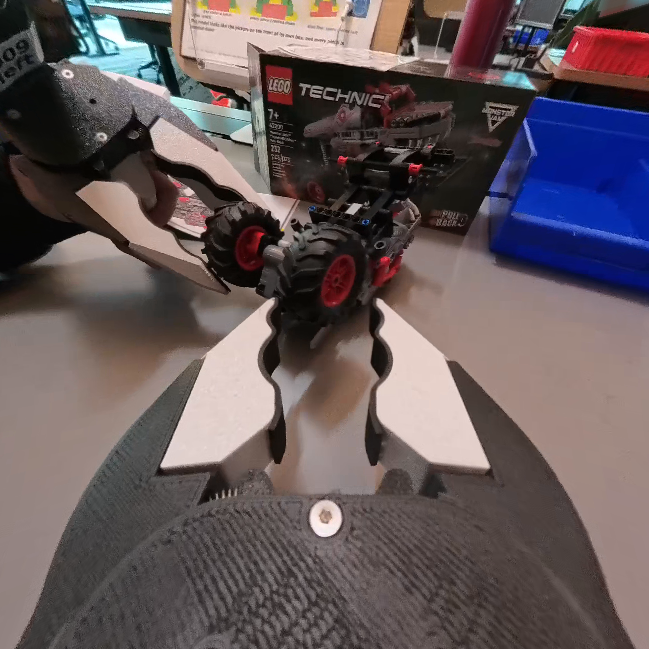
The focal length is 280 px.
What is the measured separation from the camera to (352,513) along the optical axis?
0.165ft

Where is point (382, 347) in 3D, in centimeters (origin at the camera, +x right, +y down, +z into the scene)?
(2.1, 0.8, 9.9)

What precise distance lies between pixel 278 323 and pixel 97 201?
5.80 inches

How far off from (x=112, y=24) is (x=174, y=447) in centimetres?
717.6

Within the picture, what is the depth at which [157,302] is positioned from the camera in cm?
24.4

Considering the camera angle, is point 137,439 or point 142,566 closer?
point 142,566

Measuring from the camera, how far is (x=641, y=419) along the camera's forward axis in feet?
0.647

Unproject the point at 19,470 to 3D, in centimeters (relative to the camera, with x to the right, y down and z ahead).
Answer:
(-17.1, 8.2, 15.6)

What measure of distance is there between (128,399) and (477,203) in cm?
37.8

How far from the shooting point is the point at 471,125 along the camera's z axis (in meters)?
0.265

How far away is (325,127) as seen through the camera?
304 millimetres

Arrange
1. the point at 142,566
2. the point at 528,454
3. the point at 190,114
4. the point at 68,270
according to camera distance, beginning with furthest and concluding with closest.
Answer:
the point at 190,114 → the point at 68,270 → the point at 528,454 → the point at 142,566

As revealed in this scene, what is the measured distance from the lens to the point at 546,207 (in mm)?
402

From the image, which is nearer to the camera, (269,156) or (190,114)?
(269,156)

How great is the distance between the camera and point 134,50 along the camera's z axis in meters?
4.249

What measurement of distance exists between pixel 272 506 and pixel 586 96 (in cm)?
193.6

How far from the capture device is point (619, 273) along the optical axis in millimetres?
282

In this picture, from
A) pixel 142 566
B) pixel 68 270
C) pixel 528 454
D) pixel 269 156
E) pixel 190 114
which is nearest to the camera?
pixel 142 566

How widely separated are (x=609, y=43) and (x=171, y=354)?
1808 mm

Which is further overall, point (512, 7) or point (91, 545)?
point (512, 7)

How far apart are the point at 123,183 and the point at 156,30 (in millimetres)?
2301

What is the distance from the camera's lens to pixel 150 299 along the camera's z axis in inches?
9.65

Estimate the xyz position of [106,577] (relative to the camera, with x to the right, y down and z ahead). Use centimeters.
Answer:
(-3.4, 3.9, 4.3)
